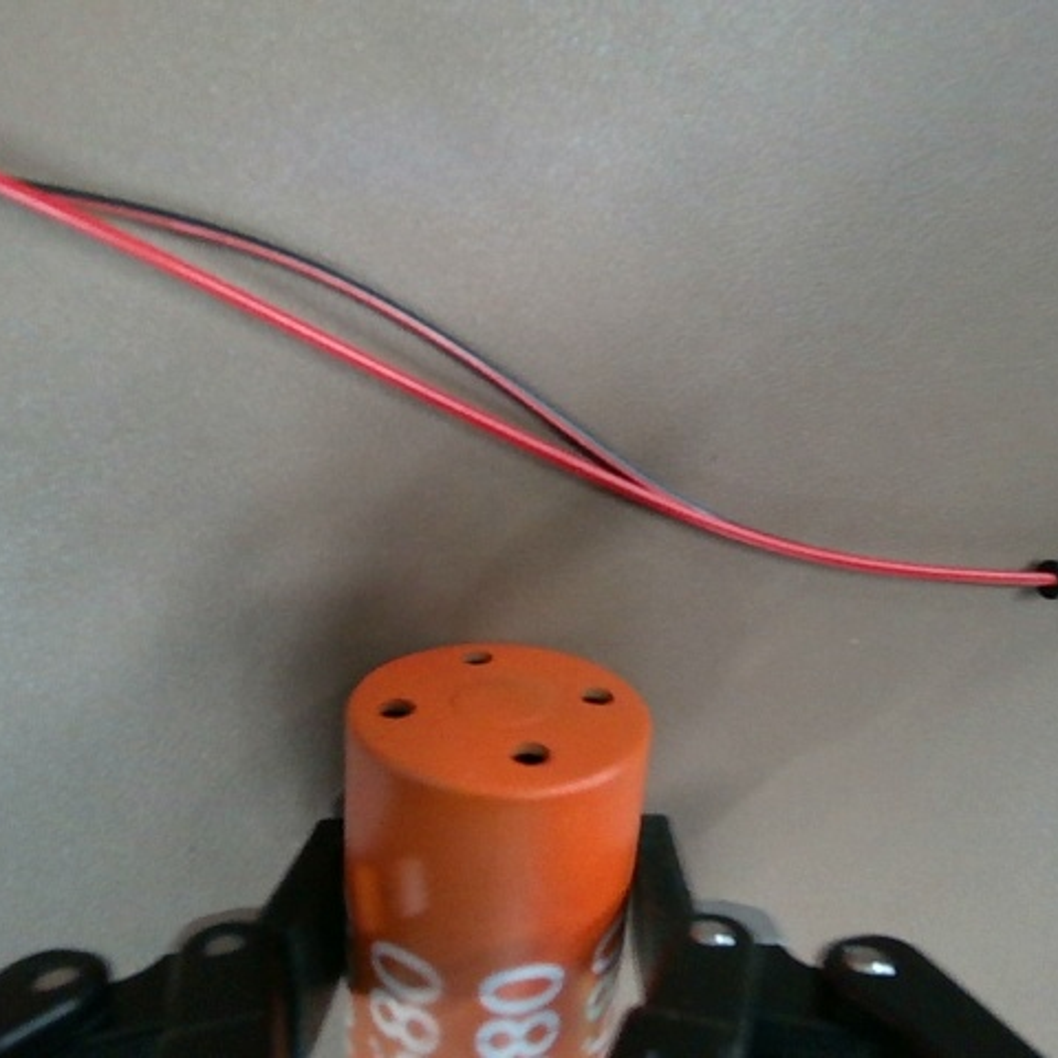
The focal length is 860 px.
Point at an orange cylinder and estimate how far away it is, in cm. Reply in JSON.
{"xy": [494, 754], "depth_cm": 11.7}
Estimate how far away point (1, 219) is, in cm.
11.7
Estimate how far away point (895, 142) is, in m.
0.131
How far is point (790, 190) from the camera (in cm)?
13.1
